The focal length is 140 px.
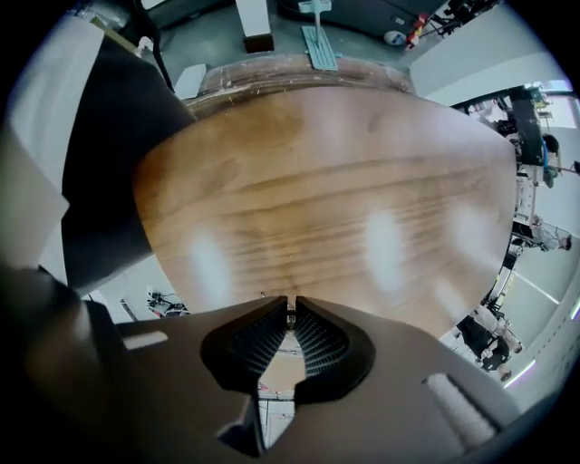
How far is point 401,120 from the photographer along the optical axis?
105 mm
